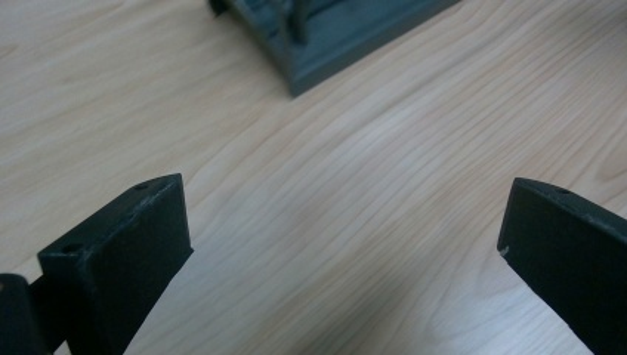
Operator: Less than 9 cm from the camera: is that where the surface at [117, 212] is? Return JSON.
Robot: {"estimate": true}
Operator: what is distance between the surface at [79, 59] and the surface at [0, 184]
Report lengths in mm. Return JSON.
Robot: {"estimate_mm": 88}
